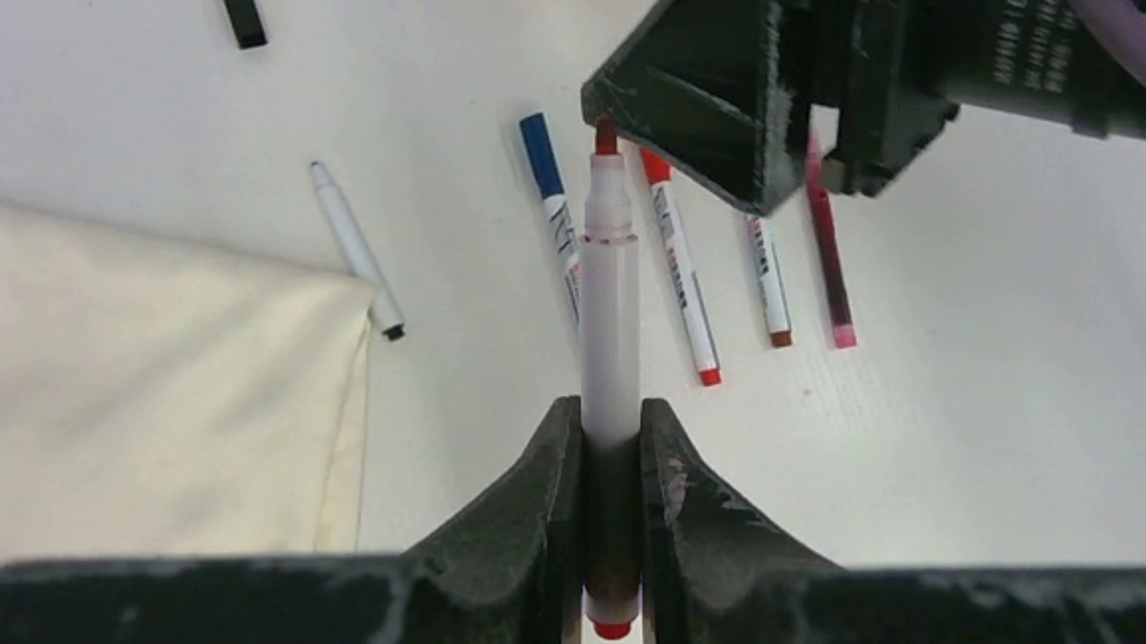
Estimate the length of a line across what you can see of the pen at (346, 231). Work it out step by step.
Real size ≈ 8.4 cm
Edge pixels: (313, 163), (398, 337)
Size in the image = sqrt((398 - 313)^2 + (337 - 163)^2) = 194 px
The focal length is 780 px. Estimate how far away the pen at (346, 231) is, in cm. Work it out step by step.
Depth = focal length * real size / size in the image = 780 * 8.4 / 194 = 33.8 cm
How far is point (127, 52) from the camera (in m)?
0.320
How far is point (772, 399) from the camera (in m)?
0.376
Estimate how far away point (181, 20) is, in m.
0.328
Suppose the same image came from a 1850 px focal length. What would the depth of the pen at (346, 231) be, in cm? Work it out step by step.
Depth = focal length * real size / size in the image = 1850 * 8.4 / 194 = 80.1 cm
